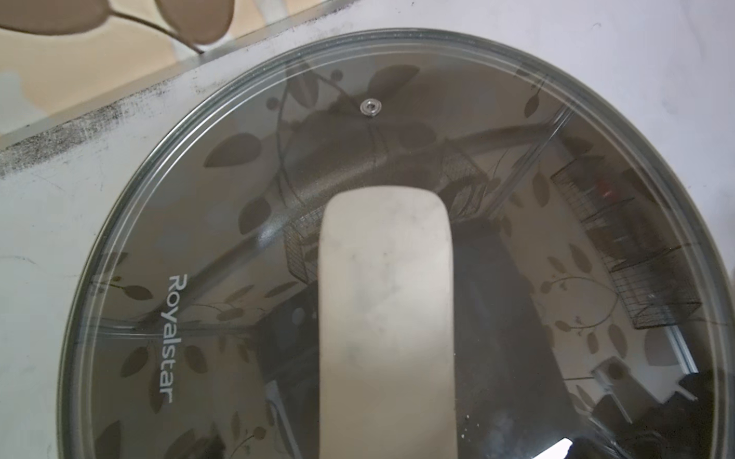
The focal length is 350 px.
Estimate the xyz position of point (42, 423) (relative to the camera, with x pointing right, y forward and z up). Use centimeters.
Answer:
(-22.8, 25.4, -12.9)

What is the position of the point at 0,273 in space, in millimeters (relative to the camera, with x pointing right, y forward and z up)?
(-288, 296, -34)

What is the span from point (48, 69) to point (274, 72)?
0.849ft

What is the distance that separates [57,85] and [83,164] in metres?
0.08

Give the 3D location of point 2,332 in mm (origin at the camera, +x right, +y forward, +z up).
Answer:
(-274, 279, -74)

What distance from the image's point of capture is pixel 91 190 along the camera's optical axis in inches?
12.25

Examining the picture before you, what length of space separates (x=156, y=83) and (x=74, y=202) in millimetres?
118

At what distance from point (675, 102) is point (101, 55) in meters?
0.49

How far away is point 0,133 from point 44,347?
20.1 cm

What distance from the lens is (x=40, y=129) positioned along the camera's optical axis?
0.34 m

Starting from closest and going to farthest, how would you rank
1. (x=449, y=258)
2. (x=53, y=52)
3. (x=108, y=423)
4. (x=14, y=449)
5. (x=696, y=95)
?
(x=449, y=258) → (x=108, y=423) → (x=14, y=449) → (x=696, y=95) → (x=53, y=52)

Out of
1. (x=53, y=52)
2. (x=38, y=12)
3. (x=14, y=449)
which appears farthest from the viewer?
(x=53, y=52)

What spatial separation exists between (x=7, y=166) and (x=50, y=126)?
1.83 inches

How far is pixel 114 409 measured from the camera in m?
0.17

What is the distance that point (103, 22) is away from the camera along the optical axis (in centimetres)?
31.8

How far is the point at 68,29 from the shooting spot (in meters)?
0.31

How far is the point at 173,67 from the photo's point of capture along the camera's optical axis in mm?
358

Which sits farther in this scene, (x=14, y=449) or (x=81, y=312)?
(x=14, y=449)

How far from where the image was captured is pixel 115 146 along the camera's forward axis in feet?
1.06

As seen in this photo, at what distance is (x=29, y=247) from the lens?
0.30m

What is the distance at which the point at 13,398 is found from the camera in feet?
0.86

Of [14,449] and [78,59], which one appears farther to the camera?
[78,59]
